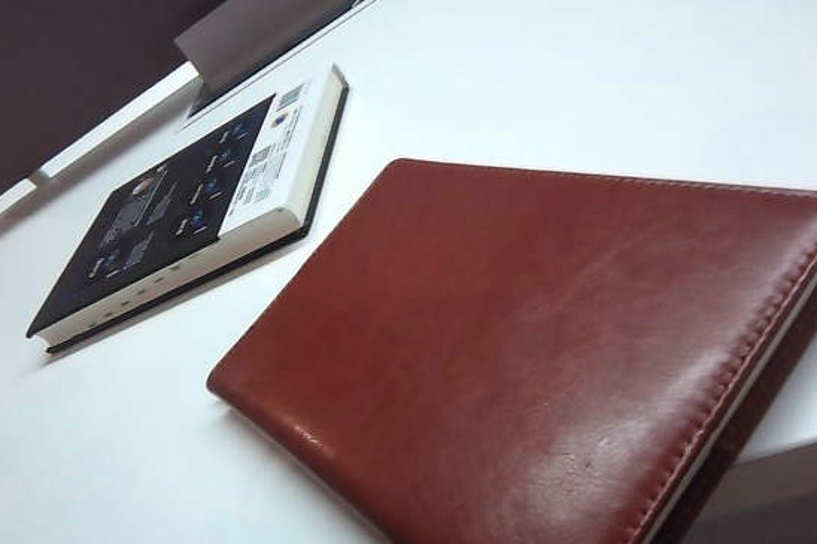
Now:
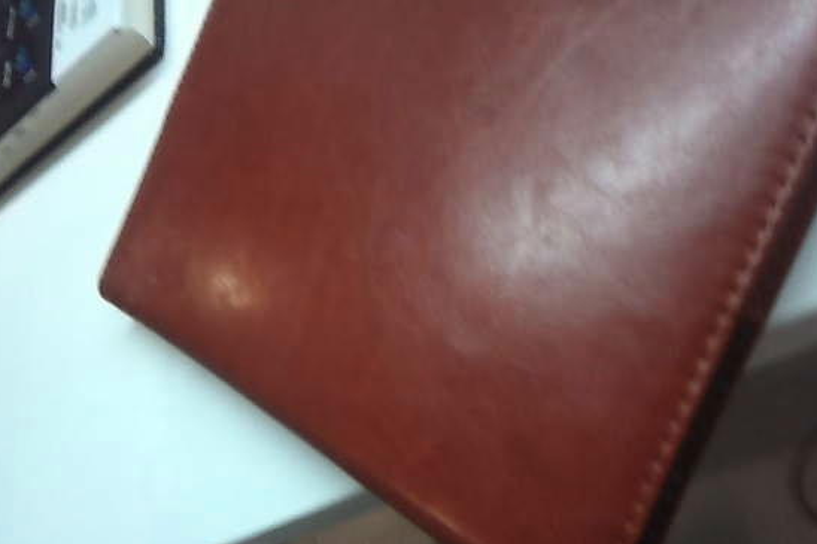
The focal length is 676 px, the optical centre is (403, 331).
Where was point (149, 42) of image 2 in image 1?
[300, 223]
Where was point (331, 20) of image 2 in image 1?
[446, 218]
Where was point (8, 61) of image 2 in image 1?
[185, 219]
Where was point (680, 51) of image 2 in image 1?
[691, 260]
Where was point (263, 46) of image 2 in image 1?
[391, 230]
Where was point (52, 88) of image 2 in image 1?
[217, 241]
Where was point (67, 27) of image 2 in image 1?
[242, 202]
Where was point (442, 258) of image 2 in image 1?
[496, 376]
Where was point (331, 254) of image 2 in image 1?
[410, 368]
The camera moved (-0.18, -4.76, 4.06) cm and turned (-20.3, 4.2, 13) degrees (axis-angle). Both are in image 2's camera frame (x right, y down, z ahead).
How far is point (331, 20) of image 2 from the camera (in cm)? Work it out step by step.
Match in image 1: (446, 218)
Lens distortion: small
Without the rotation = (446, 218) rotated by (20.3, -4.2, -13) degrees = (339, -56)
Disparity in y = -56 - 20 = -76 px
Pixels from centre = -56 - 331 = -387 px
Depth = (focal length * move down - pixels from centre * move ahead) / disparity = (676 * (-4.76) - (-387) * 4.06) / (-76) = (-3217.76 - (-1571.22)) / (-76) = -1646.54 / (-76) = 21.7 cm
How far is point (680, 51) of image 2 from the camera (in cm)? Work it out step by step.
Match in image 1: (691, 260)
Lens distortion: small
Without the rotation = (691, 260) rotated by (20.3, -4.2, -13) degrees = (612, -62)
Disparity in y = -62 - 51 = -113 px
Pixels from centre = -62 - 331 = -393 px
Depth = (focal length * move down - pixels from centre * move ahead) / disparity = (676 * (-4.76) - (-393) * 4.06) / (-113) = (-3217.76 - (-1595.58)) / (-113) = -1622.18 / (-113) = 14.4 cm
